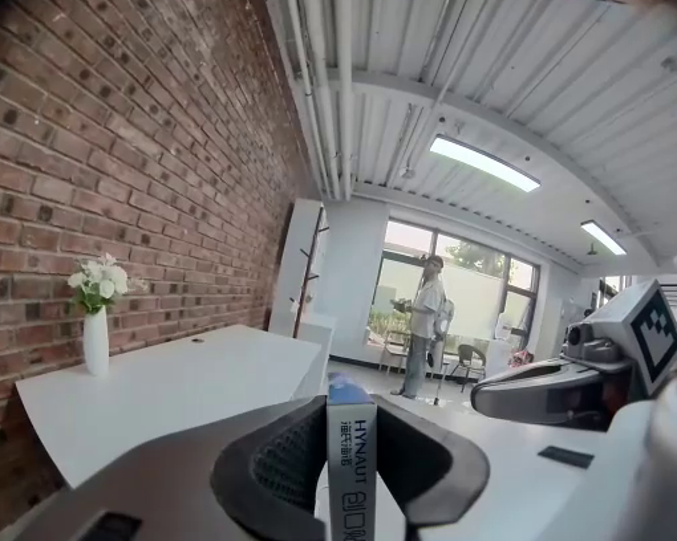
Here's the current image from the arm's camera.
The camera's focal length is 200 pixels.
Question: What's the straight distance from the spot at pixel <372, 226> over to the spot at pixel <421, 230>?
(A) 3.0 ft (B) 2.0 ft (C) 1.3 ft (D) 4.7 ft
Answer: (A)

Question: Length of the straight line joining the spot at pixel <335, 288> and the spot at pixel <382, 360>?
(A) 3.0 ft (B) 6.4 ft (C) 4.4 ft (D) 9.3 ft
Answer: (C)

Question: Q: distance between the spot at pixel <221, 133> and the spot at pixel <446, 216>?
(A) 10.6 ft (B) 5.8 ft (C) 19.2 ft
Answer: (A)

